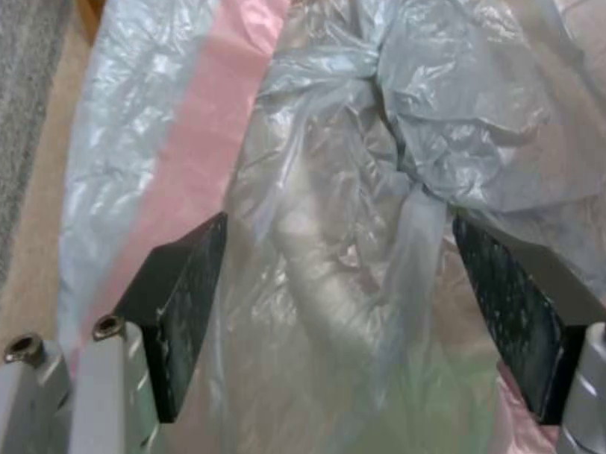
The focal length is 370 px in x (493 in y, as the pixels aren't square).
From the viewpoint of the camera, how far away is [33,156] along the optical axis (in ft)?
1.36

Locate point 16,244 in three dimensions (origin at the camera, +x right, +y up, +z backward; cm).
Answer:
(-29.7, -1.3, -38.0)

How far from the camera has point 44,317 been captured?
0.36m

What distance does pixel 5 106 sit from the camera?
42.8 cm

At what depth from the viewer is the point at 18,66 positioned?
0.45m

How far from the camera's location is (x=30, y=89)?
1.447ft

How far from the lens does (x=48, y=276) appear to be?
37.5 cm

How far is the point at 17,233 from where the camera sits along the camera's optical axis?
1.259 ft

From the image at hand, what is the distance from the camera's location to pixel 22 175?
405mm

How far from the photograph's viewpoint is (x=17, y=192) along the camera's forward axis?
15.65 inches
